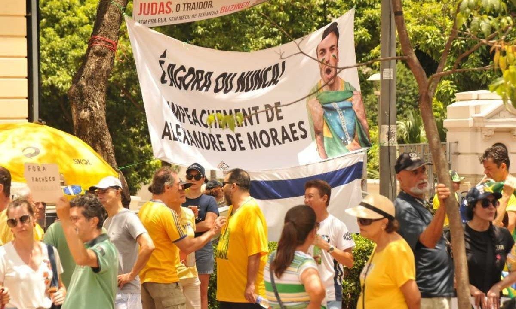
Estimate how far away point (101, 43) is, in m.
21.766
